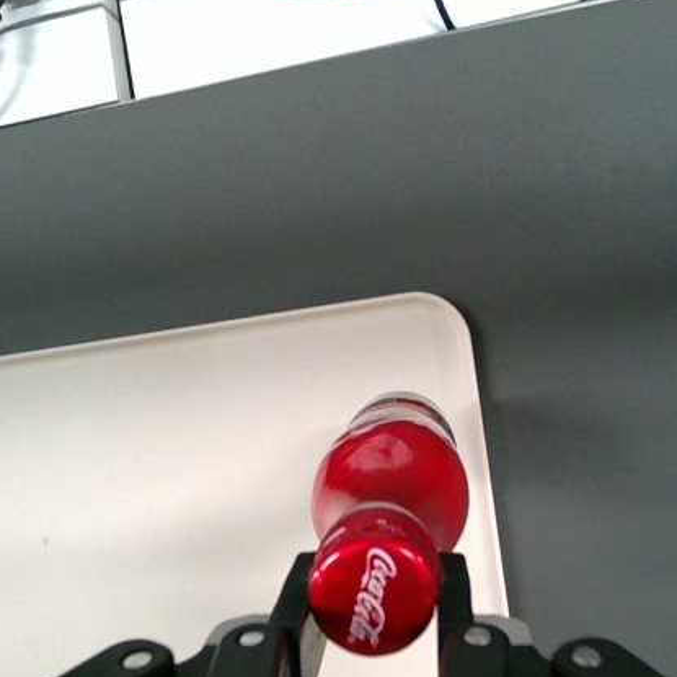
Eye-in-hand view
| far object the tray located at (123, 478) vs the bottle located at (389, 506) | tray |
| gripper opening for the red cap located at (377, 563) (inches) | 1.0 |
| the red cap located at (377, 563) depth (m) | 0.124 |
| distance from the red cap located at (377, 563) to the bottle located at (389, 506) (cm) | 1.5 |
